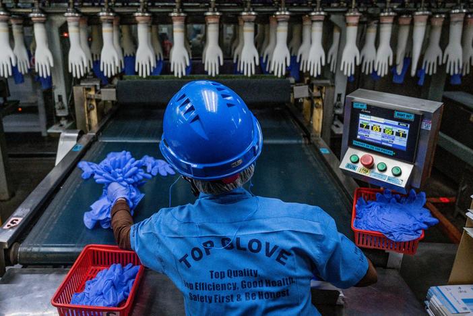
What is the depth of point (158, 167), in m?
1.942
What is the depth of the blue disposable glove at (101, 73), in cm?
254.7
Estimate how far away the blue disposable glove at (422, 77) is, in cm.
246.9
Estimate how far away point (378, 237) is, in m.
1.315
